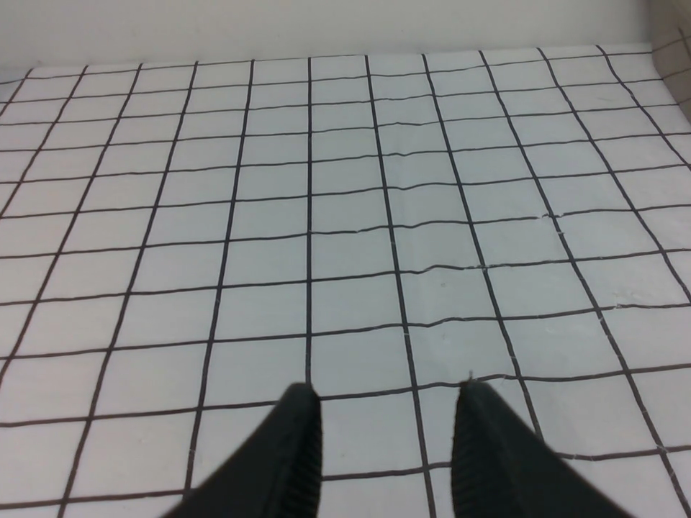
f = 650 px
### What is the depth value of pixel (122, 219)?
I'd estimate 0.405 m.

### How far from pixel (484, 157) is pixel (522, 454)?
roughly 0.362 m

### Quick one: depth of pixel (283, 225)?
The camera is 0.391 m from pixel (283, 225).

